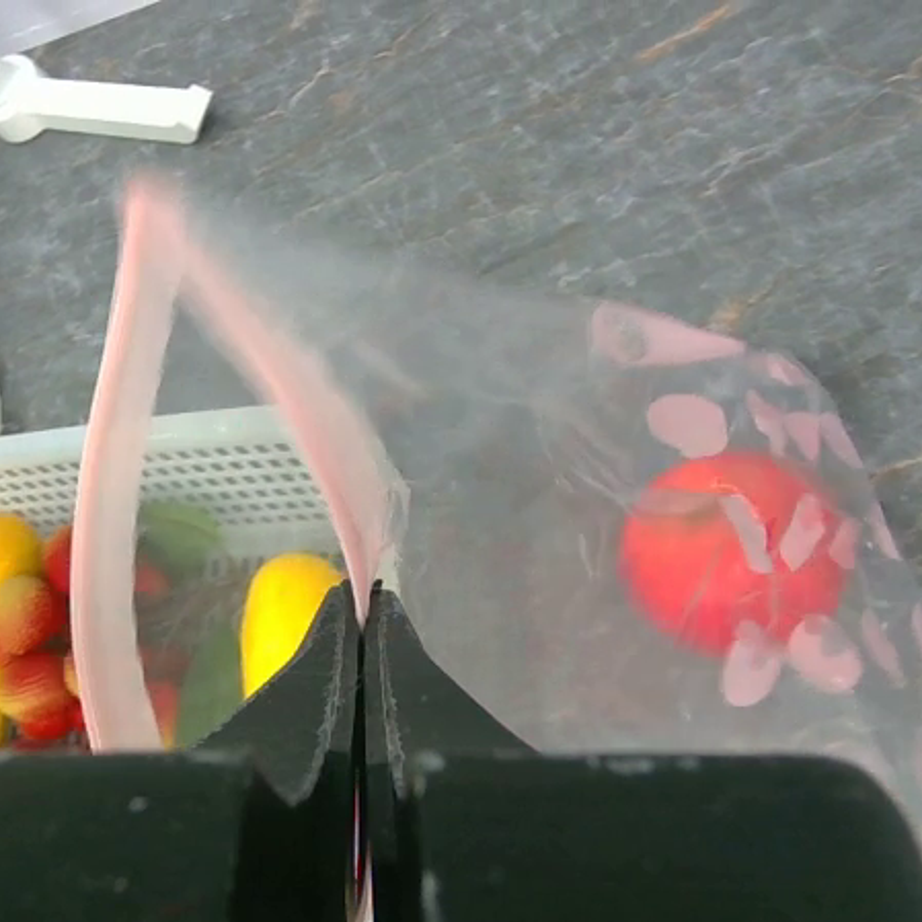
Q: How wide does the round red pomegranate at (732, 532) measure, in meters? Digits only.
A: 0.094
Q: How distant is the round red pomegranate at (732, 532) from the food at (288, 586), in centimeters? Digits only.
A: 19.8
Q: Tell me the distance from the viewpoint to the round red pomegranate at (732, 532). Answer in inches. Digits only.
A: 13.8
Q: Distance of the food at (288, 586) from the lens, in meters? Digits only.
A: 0.370
